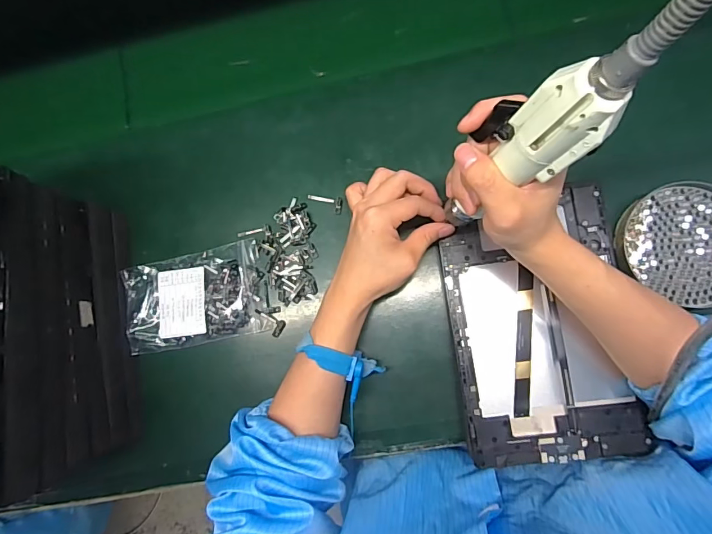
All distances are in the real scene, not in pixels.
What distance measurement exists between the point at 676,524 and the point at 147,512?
129.0cm

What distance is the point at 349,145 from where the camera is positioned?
1.525 feet

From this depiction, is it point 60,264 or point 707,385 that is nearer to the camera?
point 707,385

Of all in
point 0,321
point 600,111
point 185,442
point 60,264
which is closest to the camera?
point 600,111

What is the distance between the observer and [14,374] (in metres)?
0.32

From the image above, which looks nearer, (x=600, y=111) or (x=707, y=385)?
(x=600, y=111)

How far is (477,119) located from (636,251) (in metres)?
0.24

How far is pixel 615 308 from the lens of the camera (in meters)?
0.33

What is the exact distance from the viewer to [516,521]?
347 millimetres

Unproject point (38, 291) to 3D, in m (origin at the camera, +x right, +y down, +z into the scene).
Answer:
(-0.251, 0.019, 0.342)

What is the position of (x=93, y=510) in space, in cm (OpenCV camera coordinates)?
(-52.0, 48.2, 85.6)

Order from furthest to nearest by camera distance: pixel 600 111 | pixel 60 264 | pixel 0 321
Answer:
1. pixel 60 264
2. pixel 0 321
3. pixel 600 111

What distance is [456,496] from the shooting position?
396 mm

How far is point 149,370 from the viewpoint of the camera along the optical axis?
0.47m

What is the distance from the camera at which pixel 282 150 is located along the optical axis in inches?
18.59

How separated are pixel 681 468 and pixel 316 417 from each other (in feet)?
0.91

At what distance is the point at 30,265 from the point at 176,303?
0.14 m

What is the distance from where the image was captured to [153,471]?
456mm

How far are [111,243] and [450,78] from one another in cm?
39.9

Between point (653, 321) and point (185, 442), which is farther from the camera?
point (185, 442)

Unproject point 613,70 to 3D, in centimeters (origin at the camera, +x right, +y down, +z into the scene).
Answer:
(11.6, -8.9, 19.6)

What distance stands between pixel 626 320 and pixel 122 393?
0.46 meters

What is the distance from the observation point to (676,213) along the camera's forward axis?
16.01 inches
